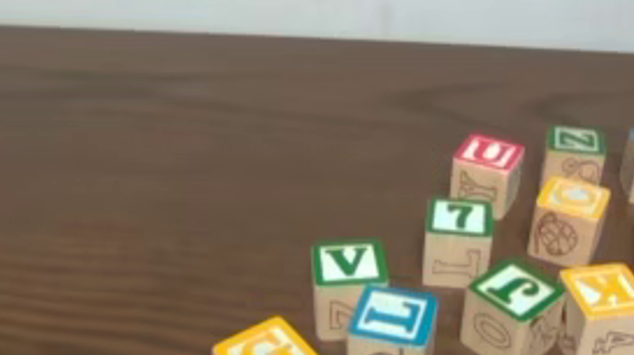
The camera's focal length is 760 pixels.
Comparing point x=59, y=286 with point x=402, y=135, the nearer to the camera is point x=59, y=286.
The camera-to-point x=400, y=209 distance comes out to 399 mm.
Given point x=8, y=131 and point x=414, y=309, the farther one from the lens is point x=8, y=131.
